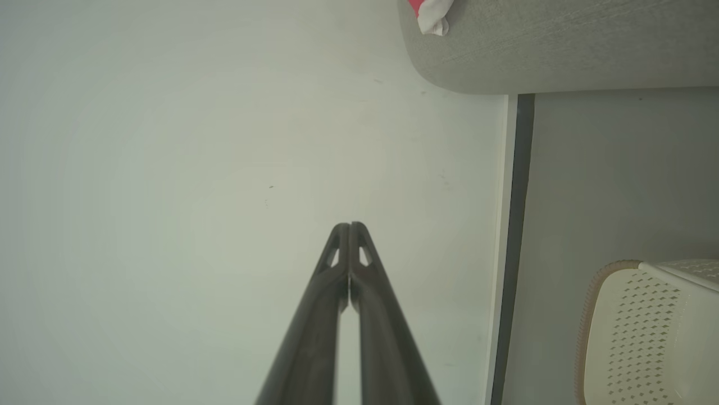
Q: As seen in the photo, which lies farther from the camera: the basket at (652, 332) or the seat at (561, 45)?
A: basket
Q: Guess how far the point at (146, 343) is from the lens. In mm, please.
A: 690
Q: At what distance from the camera does the point at (550, 360) appear? In mm, please.
A: 644
Q: From this vantage point, how far off is the point at (507, 82)? In mm, please.
A: 286
Q: Tell me the distance from the viewpoint to the point at (267, 145). In mm, please.
A: 572
